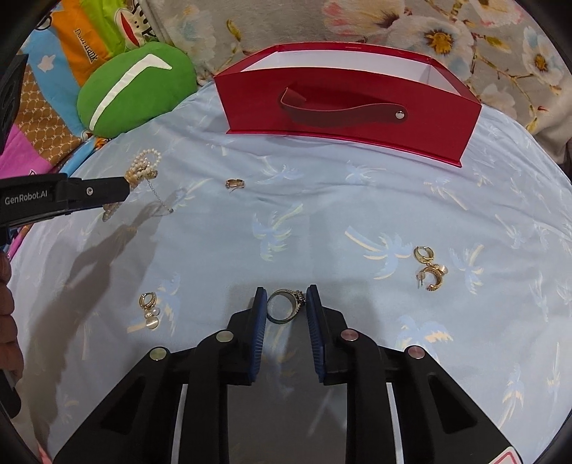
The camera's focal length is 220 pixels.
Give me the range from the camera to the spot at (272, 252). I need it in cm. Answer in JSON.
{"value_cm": 15.2}
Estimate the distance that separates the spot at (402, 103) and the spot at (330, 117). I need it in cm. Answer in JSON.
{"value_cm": 8.2}
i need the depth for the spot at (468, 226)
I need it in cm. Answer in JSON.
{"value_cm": 15.0}
